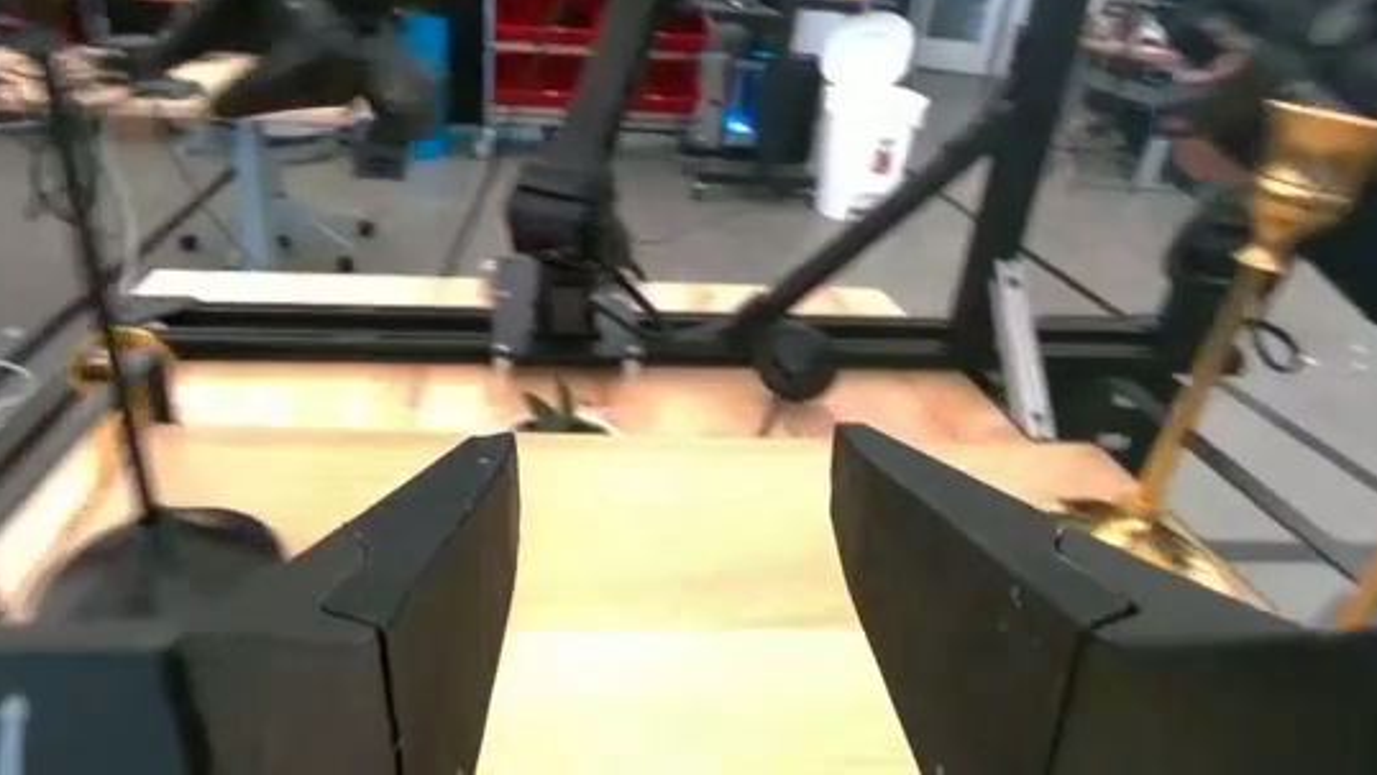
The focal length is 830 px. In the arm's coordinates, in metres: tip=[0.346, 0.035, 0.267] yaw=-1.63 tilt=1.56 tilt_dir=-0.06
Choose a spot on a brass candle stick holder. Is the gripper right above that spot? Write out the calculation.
Brass candle stick holder: pixel (1329, 144)
Spot straight below the gripper: below the image
Offset right in the image ≈ 0.178 m
Offset up in the image ≈ 0.121 m
Image right, in the arm's axes = (cos(yaw), sin(yaw)) = (cos(-1.63), sin(-1.63)) = (-0.059, -0.998)
Image up, in the arm's axes = (-sin(yaw), cos(yaw)) = (0.998, -0.059)
Move = offset right × image right + offset up × image up = 0.178 × (-0.059, -0.998) + 0.121 × (0.998, -0.059) = (0.110, -0.185) m
Goal = tip + move = (0.346, 0.035) + (0.110, -0.185) = (0.456, -0.150) m
Length of the move = √(0.110² + (-0.185)²) = 0.215 m
Lined up (within 0.02 m)? 0.215 ≥ 0.02, so no
